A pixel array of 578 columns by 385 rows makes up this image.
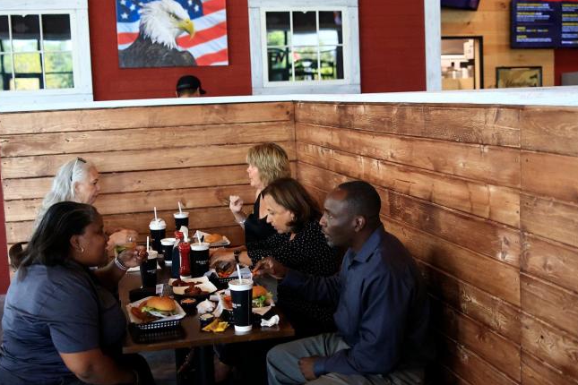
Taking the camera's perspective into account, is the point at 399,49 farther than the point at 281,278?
Yes

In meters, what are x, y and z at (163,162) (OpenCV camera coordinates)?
(-0.95, -0.23, 5.04)

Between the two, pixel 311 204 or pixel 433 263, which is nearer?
pixel 433 263

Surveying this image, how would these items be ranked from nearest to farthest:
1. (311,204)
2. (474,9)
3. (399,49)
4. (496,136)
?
1. (496,136)
2. (311,204)
3. (399,49)
4. (474,9)

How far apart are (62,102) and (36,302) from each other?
168 inches

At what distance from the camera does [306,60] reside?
23.0ft

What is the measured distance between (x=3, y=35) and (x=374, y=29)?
376 centimetres

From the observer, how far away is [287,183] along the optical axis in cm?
390

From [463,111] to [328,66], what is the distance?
177 inches

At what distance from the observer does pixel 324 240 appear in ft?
12.2

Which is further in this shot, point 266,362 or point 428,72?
point 428,72

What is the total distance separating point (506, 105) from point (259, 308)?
53.7 inches

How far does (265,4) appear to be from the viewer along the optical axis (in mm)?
6836

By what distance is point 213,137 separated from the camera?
5115mm

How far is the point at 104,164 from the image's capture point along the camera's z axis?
16.2 ft

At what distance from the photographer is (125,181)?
498cm

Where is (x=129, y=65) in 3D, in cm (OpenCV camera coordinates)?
(-158, -126, 658)

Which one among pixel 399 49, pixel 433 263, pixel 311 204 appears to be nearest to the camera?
pixel 433 263

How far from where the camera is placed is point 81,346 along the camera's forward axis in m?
2.56

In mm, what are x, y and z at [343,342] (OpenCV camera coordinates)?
(261, 717, 3266)

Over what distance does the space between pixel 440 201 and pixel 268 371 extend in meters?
1.18

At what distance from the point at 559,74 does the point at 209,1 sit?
5684mm

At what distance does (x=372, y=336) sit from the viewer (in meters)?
2.67
